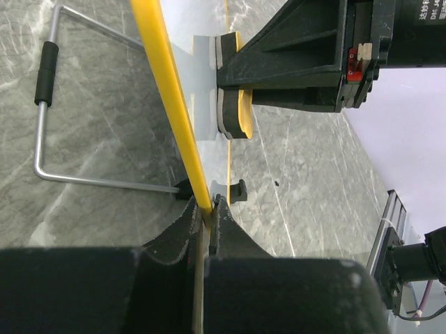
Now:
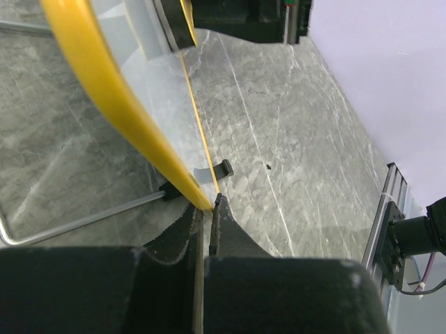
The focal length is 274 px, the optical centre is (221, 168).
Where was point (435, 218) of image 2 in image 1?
[433, 247]
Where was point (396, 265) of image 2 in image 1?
[395, 290]
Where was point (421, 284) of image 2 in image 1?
[418, 312]
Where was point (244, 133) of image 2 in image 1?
[256, 150]
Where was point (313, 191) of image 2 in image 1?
[317, 210]
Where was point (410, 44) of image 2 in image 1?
[413, 78]
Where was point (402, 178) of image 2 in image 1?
[401, 205]
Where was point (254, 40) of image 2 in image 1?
moved
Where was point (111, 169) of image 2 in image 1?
[136, 173]
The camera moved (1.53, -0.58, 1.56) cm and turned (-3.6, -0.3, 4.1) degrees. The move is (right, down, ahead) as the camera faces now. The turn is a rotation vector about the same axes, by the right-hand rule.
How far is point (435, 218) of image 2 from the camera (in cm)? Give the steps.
Match in image 1: (433, 247)
Lens distortion: small
Corrected for the turn = (433, 247) rotated by (3.6, 0.3, -4.1) degrees = (437, 214)
Parallax in y = 214 − 218 = -4 px, too small to triangulate
Estimated depth ≈ 44.6 cm
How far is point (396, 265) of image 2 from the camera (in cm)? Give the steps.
Match in image 1: (395, 290)
Lens distortion: small
Corrected for the turn = (395, 290) rotated by (3.6, 0.3, -4.1) degrees = (400, 258)
Parallax in y = 258 − 265 = -7 px, too small to triangulate
Estimated depth ≈ 44.6 cm
